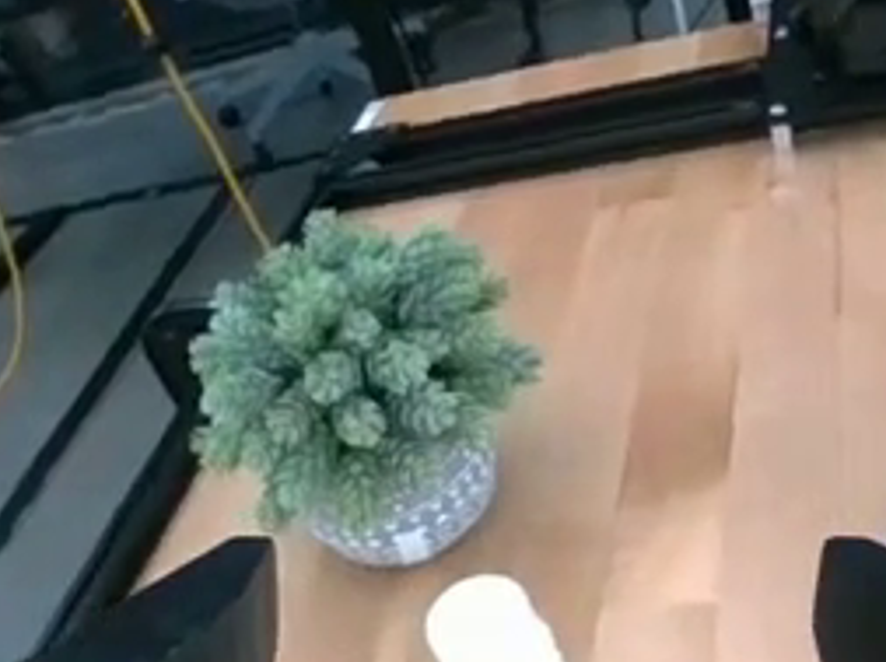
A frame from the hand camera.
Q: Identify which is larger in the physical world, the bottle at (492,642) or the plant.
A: The plant
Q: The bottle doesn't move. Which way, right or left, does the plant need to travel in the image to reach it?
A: Right
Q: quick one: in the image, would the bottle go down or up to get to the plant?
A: Up
